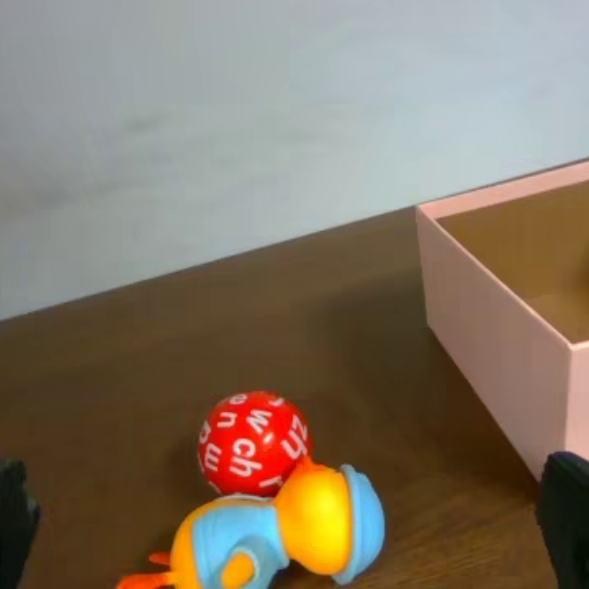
- Compute the distance from the fingertips to the orange-and-blue duck toy at (282, 527). Use inches. Leave out the unit.
= 6.8
